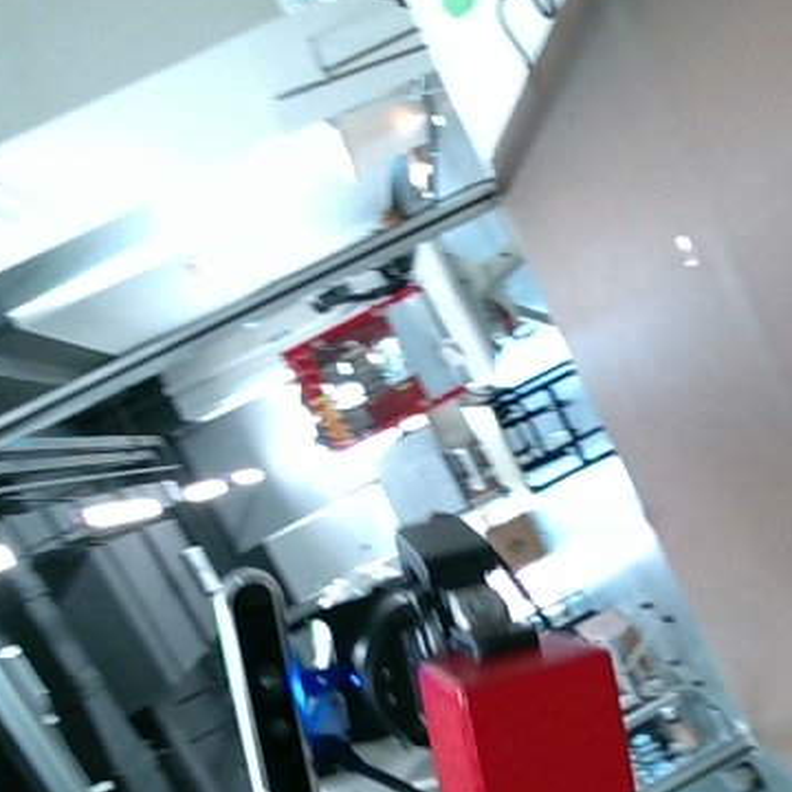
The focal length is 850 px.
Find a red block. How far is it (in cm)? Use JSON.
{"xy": [524, 724], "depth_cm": 21.8}
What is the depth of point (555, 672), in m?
0.221
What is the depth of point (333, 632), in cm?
34.7
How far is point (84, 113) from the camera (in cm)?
255.4
